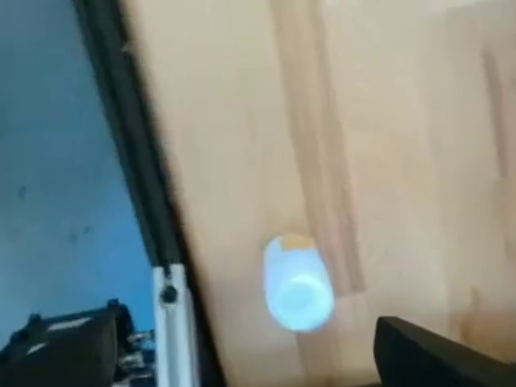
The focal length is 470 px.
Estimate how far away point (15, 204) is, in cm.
115.6
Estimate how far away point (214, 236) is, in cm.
28.2
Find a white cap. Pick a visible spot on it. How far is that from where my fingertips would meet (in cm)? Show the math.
Where the fingertips would meet: pixel (253, 332), depth ≈ 10.9 cm
White cap: pixel (299, 285), depth ≈ 22.2 cm
Forward = object depth - fingertip depth = 22.2 - 10.9 = 11.3 cm
Right of the fingertips ≈ 3.3 cm
Down from the fingertips ≈ -0.3 cm
Distance = sqrt(forward^2 + right^2 + down^2) = sqrt(11.3^2 + 3.3^2 + (-0.3)^2) = 11.8 cm
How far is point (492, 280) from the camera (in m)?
0.274
